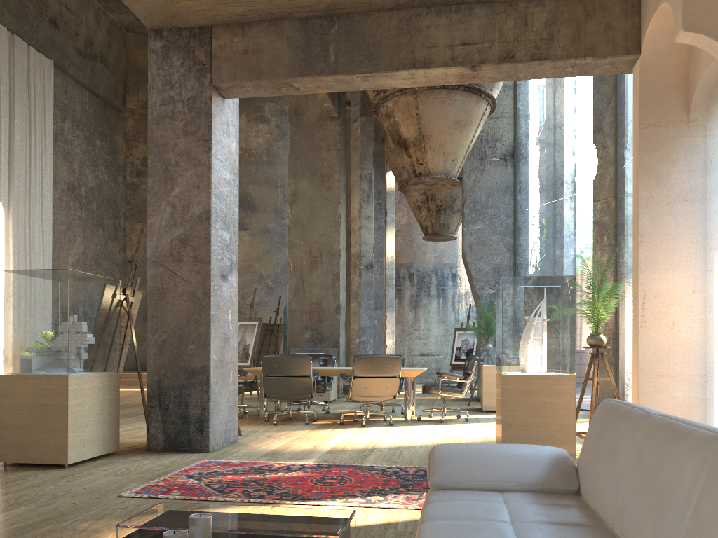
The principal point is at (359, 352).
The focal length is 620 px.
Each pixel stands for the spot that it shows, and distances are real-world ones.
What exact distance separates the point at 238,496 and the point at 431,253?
15607 mm

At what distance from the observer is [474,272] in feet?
37.8

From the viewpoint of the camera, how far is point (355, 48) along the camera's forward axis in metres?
5.34

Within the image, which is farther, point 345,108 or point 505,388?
point 345,108

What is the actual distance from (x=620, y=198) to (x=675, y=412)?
1752cm

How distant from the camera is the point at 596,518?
1.98 metres

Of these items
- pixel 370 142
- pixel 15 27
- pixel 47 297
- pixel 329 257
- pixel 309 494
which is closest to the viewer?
pixel 309 494

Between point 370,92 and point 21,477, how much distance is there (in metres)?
7.88

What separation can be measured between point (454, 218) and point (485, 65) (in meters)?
9.16

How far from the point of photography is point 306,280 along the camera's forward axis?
494 inches

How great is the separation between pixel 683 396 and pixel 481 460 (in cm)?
333

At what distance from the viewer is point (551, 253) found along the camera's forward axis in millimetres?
44203

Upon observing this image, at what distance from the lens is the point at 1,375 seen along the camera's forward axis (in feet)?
15.9

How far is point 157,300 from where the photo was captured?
5618 mm

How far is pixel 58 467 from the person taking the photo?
4795 mm

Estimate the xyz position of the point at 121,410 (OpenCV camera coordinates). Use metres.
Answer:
(-3.74, 0.91, 9.70)

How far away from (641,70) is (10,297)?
4879cm

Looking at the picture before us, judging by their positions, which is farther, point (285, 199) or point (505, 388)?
point (285, 199)

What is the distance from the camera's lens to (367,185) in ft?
37.9

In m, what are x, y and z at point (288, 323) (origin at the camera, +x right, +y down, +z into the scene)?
(-1.44, -0.59, 12.59)

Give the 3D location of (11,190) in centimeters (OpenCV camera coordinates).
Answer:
(-836, -390, 1483)

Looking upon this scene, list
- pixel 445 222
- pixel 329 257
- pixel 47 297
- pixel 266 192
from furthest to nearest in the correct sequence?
pixel 47 297, pixel 266 192, pixel 445 222, pixel 329 257

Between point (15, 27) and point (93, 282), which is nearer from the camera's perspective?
point (15, 27)
